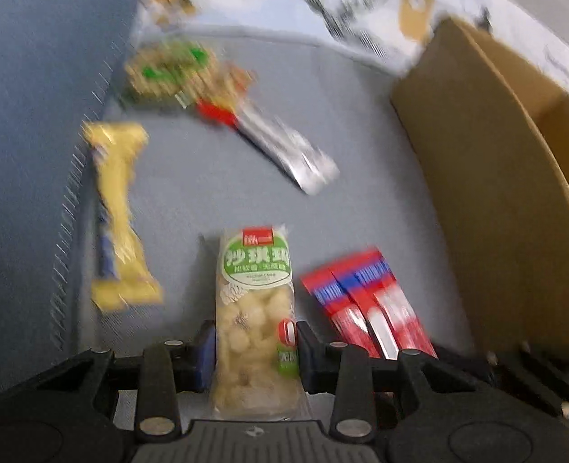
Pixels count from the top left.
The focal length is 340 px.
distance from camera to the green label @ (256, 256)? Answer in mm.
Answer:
Looks like 148 mm.
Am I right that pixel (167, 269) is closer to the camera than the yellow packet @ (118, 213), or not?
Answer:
no
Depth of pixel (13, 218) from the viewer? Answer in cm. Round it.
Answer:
Roughly 9 cm.
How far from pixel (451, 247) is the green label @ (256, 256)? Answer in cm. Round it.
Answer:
About 21 cm, straight-line.
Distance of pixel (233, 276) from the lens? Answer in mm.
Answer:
It's 143 mm away.
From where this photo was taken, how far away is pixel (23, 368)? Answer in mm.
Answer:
Somewhere near 88 mm.
